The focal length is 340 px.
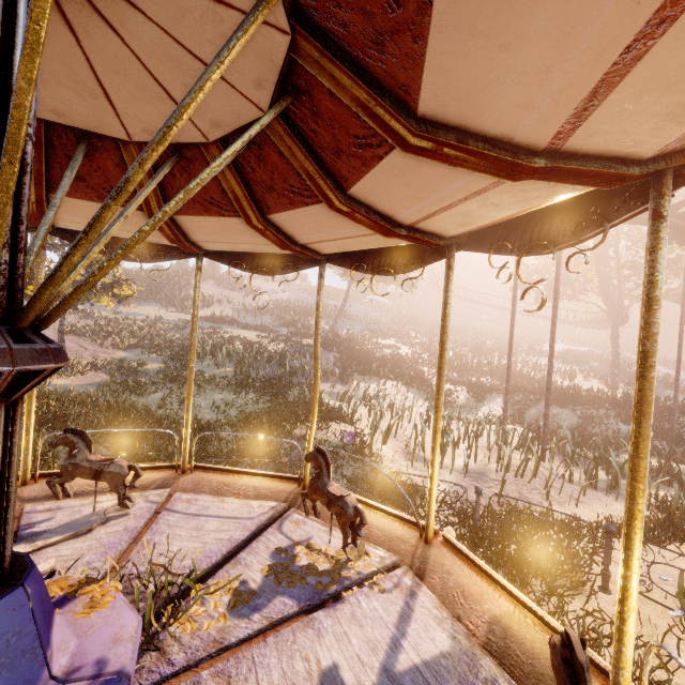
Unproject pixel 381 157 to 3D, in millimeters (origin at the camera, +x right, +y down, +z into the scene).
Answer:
(254, -1198, 2223)

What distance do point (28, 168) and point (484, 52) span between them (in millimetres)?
2129

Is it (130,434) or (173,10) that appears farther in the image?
(130,434)

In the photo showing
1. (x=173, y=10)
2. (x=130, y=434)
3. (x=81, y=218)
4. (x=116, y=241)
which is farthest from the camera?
(x=130, y=434)

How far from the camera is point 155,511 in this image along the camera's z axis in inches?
171

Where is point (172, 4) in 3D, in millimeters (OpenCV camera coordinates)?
(-920, -1831, 1857)

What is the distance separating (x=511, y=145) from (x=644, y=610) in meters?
6.95

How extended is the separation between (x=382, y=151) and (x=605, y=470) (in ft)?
45.0

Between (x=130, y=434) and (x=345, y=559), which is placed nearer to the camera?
(x=345, y=559)

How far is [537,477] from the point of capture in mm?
9609

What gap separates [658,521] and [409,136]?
403 inches

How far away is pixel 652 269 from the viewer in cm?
211

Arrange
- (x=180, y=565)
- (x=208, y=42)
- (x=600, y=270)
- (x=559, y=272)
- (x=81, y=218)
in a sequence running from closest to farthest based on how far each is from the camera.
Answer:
(x=208, y=42) → (x=180, y=565) → (x=81, y=218) → (x=559, y=272) → (x=600, y=270)

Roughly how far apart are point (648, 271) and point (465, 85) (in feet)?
5.40

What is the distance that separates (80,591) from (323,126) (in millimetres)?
3473

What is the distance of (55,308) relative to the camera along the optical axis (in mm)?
1722

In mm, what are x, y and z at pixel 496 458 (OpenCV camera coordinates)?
(4667, 3528, 10406)

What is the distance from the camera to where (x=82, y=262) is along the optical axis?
2.16m

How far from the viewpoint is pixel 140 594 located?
2973mm

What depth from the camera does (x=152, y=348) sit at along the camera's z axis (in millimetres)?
19844

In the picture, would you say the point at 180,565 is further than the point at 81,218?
No

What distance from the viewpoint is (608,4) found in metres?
1.09

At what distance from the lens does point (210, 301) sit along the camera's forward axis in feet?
133
